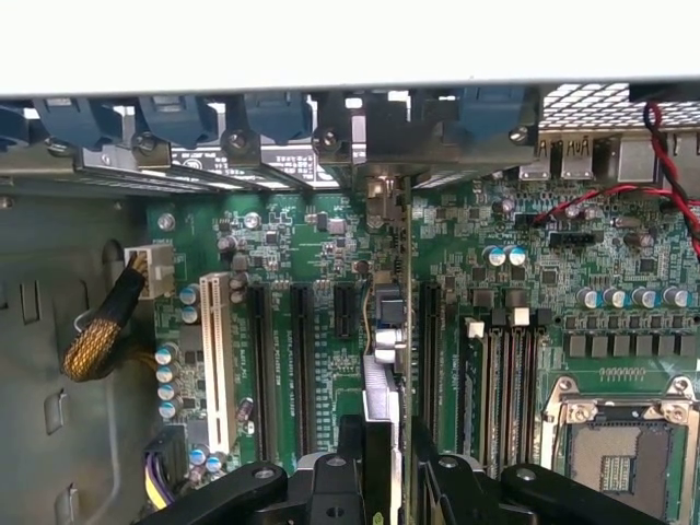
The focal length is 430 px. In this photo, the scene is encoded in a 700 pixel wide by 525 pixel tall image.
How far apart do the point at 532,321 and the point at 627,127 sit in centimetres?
8.7

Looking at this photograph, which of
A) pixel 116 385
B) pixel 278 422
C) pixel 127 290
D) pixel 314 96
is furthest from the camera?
pixel 278 422

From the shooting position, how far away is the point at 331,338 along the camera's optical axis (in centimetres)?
21.2

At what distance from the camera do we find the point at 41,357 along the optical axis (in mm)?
150

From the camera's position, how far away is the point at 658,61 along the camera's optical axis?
0.167ft

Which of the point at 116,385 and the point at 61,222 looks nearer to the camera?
the point at 61,222

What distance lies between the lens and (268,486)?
0.089 m

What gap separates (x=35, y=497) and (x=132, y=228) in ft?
0.381

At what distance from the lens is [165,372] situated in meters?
0.209

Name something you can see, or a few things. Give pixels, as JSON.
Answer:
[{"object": "gpu", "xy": [395, 327]}]

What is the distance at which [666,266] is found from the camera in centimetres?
20.2

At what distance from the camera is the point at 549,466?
0.702ft

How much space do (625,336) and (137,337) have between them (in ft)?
0.766

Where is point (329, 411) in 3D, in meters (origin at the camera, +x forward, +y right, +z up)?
(0.216, -0.010, -0.073)

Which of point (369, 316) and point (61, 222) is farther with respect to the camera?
point (369, 316)

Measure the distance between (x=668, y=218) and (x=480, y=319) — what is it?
0.328 ft

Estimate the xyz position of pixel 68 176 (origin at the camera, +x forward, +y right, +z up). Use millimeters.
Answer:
(104, -69, 22)

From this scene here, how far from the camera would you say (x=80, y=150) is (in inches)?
3.79
